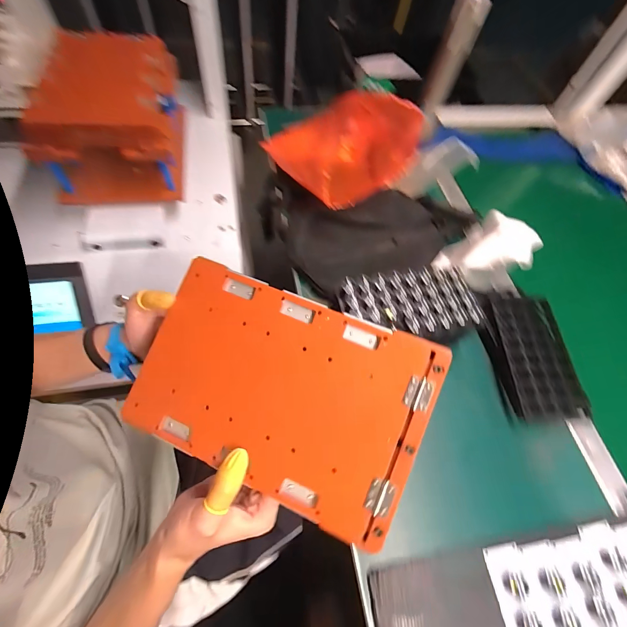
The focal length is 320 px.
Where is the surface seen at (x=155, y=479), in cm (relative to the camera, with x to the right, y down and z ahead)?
(-21.8, 23.0, 44.9)

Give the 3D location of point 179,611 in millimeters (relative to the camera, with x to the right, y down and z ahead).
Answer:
(-176, 392, 427)

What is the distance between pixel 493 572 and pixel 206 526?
0.339 m

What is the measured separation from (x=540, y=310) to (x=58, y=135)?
750 mm

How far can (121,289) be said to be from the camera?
561 millimetres

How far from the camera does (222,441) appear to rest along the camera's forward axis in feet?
0.911

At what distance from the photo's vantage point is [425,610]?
0.351m

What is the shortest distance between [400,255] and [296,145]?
0.309m

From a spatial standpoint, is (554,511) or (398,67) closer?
(554,511)

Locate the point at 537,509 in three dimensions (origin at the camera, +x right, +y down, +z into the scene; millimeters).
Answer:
(287, 252, 417)

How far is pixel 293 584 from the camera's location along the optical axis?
2.032 ft

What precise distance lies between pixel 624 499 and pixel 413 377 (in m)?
0.418

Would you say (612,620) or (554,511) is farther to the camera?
(554,511)

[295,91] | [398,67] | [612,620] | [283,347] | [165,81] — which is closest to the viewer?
[283,347]

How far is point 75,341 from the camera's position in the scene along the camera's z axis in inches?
15.41

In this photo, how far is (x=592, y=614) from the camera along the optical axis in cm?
36.2

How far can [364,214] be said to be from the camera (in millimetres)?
566

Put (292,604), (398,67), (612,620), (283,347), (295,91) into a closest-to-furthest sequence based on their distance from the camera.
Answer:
1. (283,347)
2. (612,620)
3. (292,604)
4. (398,67)
5. (295,91)

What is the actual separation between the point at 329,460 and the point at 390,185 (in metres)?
0.520

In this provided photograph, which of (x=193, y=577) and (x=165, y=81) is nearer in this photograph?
(x=193, y=577)

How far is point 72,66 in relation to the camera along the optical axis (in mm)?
529

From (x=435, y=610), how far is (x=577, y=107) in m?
1.155

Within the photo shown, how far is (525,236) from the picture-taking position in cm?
48.7
